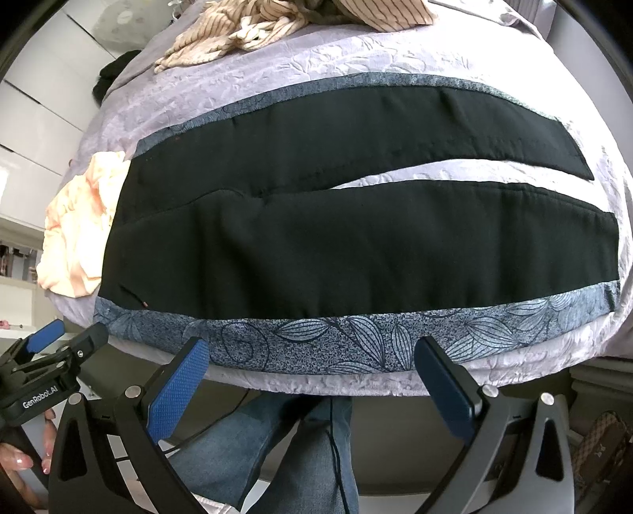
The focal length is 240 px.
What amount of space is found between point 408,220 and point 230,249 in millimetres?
161

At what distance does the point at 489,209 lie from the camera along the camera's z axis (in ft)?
0.584

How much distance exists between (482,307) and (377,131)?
220mm

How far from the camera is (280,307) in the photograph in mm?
208

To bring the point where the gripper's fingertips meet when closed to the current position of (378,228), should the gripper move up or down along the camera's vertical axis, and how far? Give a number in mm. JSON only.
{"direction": "up", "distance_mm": 70}

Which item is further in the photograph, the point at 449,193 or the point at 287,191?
the point at 287,191

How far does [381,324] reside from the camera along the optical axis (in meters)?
0.195

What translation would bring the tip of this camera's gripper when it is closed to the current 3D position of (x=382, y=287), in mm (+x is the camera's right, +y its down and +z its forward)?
(58, -21, 66)

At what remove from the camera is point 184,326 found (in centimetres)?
23.3

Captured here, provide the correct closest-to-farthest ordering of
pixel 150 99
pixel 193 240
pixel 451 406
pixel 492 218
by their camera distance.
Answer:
pixel 451 406 → pixel 492 218 → pixel 193 240 → pixel 150 99

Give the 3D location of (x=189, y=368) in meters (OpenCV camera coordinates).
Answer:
(-0.053, 0.043, 0.089)

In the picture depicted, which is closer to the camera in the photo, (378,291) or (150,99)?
(378,291)

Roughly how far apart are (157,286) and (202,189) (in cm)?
13.7

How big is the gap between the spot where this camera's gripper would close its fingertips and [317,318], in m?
0.075

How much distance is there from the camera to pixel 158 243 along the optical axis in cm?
27.1

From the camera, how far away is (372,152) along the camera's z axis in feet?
0.783

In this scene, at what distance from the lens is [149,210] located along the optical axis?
29.7 cm

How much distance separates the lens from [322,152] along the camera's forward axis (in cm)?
25.3

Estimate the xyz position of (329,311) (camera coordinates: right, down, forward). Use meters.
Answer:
(0.015, 0.036, 0.202)

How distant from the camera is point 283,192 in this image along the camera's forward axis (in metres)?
0.253

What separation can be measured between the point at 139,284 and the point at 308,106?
33.0 cm

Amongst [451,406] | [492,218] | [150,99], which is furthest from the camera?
[150,99]

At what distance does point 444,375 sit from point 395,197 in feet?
0.523

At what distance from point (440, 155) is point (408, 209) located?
0.303 ft

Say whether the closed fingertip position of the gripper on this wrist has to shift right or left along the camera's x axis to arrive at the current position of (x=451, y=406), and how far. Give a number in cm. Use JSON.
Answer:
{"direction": "right", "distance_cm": 5.0}

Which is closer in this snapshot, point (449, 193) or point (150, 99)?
point (449, 193)

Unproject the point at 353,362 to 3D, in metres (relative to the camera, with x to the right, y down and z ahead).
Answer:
(0.037, 0.081, 0.198)
